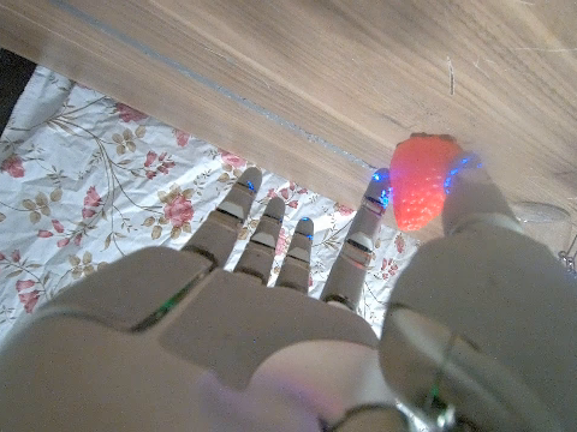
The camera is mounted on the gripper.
The estimated distance from the surface at (88, 24) to the surface at (148, 173) is 276 mm.
Of the surface at (88, 24) and the surface at (148, 173), the one sitting further away is the surface at (148, 173).
The surface at (85, 127) is at a depth of 556 mm.
The camera sees the surface at (220, 65) at a depth of 298 mm.
The distance between the lens and the surface at (369, 131) is 300 mm.
Of the surface at (47, 240) and the surface at (343, 107), the shallower in depth is the surface at (343, 107).
